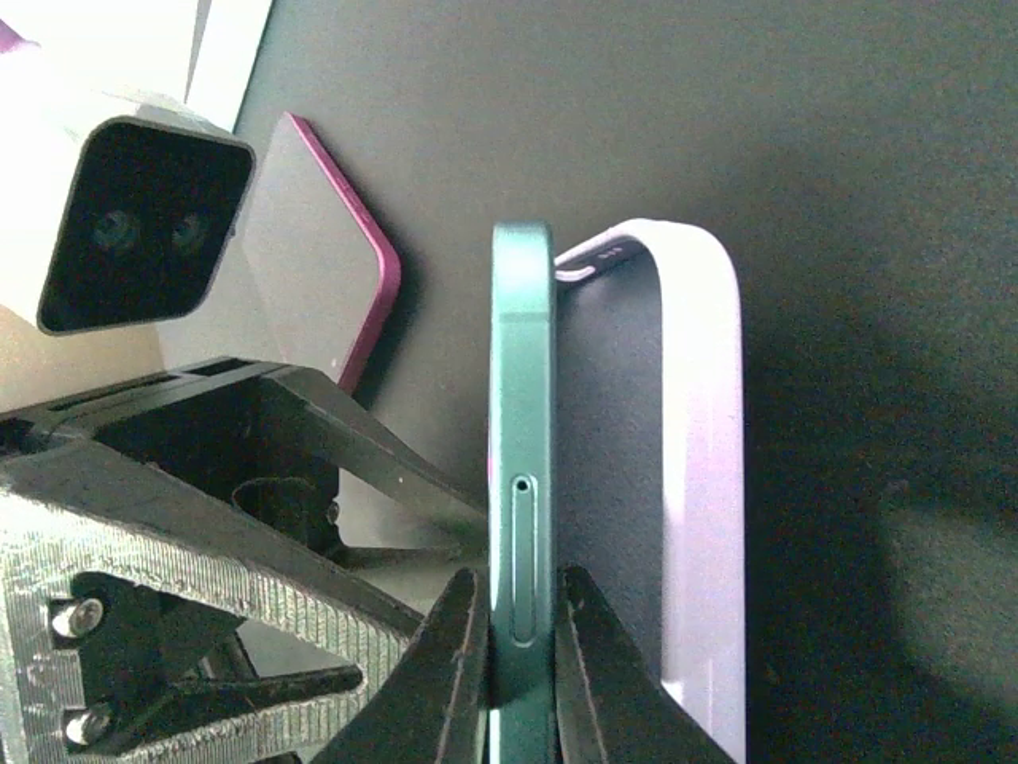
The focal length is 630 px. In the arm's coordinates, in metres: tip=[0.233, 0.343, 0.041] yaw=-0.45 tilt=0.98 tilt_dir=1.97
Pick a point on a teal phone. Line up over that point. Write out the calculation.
Teal phone: pixel (520, 720)
Where the gripper would land: (663, 572)
Error right in the picture ≈ 0.019 m, after correcting for the viewing angle (in raw pixels, the point is left of the landing spot)
Error up in the picture ≈ -0.009 m
Picture right, in the arm's axes = (cos(yaw), sin(yaw)) = (cos(-0.45), sin(-0.45)) = (0.900, -0.435)
Picture up, in the arm's axes = (-sin(yaw), cos(yaw)) = (0.435, 0.900)
Move = error right × picture right + error up × picture up = 0.019 × (0.900, -0.435) + (-0.009) × (0.435, 0.900) = (0.013, -0.016) m
Target = tip + move = (0.233, 0.343) + (0.013, -0.016) = (0.246, 0.327) m
Length of the move = √(0.013² + (-0.016)²) = 0.021 m
Lined up before the move (within 0.02 m)? 0.021 ≥ 0.02, so no
